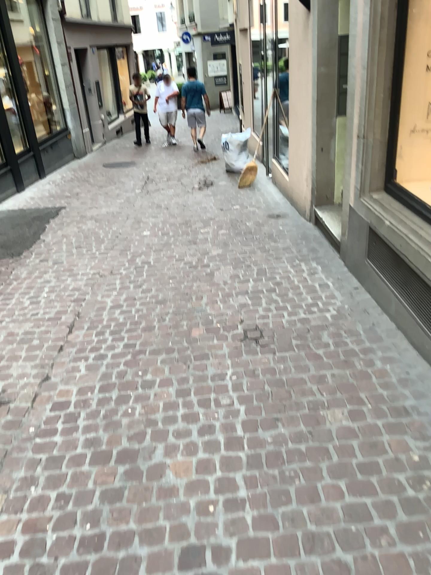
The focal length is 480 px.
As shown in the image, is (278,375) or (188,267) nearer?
(278,375)

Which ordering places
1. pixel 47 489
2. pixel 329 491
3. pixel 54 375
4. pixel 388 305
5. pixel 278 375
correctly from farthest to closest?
1. pixel 388 305
2. pixel 54 375
3. pixel 278 375
4. pixel 47 489
5. pixel 329 491

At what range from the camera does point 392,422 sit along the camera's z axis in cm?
212

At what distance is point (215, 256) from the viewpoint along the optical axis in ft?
14.0

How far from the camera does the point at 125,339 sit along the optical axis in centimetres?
306

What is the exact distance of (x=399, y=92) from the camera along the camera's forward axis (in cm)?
313

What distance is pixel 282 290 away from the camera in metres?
3.52

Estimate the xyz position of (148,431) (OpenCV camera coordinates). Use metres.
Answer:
(-0.31, 0.71, 2.24)

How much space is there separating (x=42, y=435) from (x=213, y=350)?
1043 mm

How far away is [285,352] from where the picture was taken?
9.04 feet

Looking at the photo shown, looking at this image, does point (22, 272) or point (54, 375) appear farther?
point (22, 272)

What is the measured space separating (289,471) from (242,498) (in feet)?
0.75

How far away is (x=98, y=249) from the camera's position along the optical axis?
15.4ft

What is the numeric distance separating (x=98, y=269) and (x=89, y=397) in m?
1.85

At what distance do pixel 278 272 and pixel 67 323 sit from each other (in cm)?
166

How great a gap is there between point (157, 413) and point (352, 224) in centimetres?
207

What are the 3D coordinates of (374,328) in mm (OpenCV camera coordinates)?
(977, 285, 2906)

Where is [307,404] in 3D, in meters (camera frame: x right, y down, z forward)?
(0.45, 0.60, 2.31)

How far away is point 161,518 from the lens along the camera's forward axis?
1784 mm

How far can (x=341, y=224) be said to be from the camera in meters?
3.96

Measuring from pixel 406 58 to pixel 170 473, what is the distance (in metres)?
2.82

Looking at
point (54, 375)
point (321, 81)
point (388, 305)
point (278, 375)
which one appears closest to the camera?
point (278, 375)

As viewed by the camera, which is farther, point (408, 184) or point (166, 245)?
point (166, 245)
